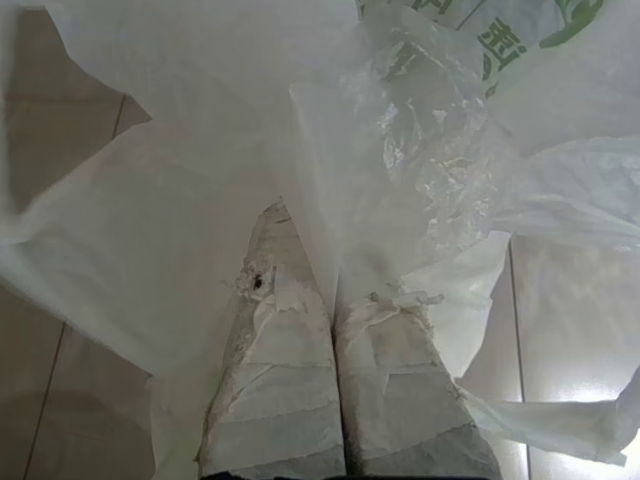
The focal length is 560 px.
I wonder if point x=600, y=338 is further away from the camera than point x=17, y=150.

No.

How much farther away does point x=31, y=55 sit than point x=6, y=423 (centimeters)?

28.0

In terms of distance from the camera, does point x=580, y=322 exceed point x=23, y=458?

Yes.

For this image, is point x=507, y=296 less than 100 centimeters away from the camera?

Yes.

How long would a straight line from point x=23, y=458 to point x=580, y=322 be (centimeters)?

73.6

